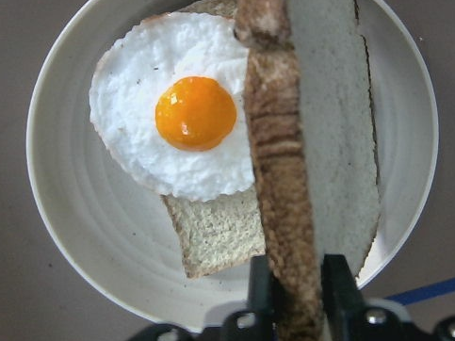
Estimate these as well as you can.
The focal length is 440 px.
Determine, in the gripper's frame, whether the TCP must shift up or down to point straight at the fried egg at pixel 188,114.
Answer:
up
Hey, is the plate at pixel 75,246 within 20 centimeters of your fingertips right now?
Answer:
yes
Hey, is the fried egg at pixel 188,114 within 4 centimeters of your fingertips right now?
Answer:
no
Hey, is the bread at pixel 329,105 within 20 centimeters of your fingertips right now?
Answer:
yes
